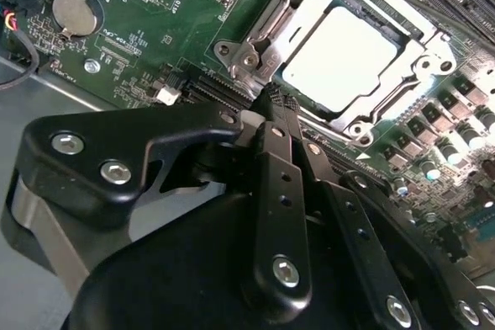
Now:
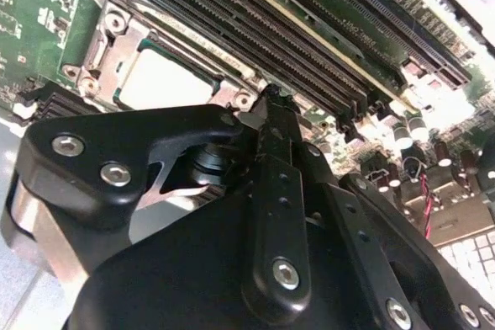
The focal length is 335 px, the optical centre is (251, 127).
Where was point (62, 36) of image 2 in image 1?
[228, 6]
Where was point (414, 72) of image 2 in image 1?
out of view
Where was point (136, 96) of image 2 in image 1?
[305, 69]
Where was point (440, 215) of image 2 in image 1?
out of view
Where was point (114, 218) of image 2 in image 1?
on the gripper
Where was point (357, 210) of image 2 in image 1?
on the gripper
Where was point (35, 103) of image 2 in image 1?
[179, 90]
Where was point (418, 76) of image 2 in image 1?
out of view
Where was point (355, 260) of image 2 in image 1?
on the gripper
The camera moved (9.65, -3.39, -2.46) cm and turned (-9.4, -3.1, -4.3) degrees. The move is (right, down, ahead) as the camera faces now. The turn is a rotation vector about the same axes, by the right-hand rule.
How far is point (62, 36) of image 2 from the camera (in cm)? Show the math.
Match in image 1: (228, 6)
Lens distortion: small
Without the rotation = (228, 6) rotated by (9.4, 3.1, 4.3) degrees = (257, -61)
Shift in x = 257 - 62 = 195 px
Pixels from centre = 257 - 251 = 6 px
Depth = (focal length · move right - pixels from centre · move ahead) / shift = (335 · 9.65 - 6 · (-2.46)) / 195 = (3232.75 - (-14.76)) / 195 = 3247.51 / 195 = 16.7 cm
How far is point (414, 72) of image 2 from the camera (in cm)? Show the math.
Match in image 1: out of view, so can't triangulate
Depth by eye ≈ 14.8 cm
